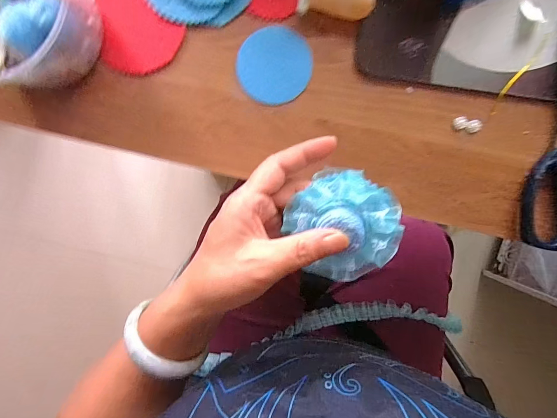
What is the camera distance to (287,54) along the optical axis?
236 mm

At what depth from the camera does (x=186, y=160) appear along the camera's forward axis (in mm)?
249

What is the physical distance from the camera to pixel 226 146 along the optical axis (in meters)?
0.247

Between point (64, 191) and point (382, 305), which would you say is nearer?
point (382, 305)

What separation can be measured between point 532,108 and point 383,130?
11.8 cm

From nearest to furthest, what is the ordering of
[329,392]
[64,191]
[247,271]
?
[247,271]
[329,392]
[64,191]

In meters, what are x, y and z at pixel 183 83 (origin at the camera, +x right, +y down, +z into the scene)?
(-0.076, -0.099, 0.239)

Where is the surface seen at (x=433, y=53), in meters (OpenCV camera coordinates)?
(0.121, -0.121, 0.234)

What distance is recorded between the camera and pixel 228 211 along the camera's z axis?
0.643 feet

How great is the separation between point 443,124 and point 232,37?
182mm

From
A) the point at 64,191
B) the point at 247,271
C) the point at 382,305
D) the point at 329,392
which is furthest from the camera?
the point at 64,191

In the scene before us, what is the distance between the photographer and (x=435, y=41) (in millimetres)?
233

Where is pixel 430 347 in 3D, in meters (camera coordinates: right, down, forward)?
(0.257, 0.235, 0.509)

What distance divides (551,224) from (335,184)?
0.613 ft

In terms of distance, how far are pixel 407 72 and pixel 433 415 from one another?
24.9cm

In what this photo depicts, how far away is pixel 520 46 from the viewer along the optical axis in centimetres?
23.5

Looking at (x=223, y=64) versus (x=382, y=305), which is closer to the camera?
(x=223, y=64)

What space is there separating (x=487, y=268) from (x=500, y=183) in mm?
878

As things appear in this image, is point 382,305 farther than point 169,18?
Yes

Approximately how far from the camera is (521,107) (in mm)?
239

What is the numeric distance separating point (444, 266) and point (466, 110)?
1.074ft

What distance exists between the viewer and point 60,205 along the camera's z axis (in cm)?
114.6

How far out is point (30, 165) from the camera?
1014 millimetres
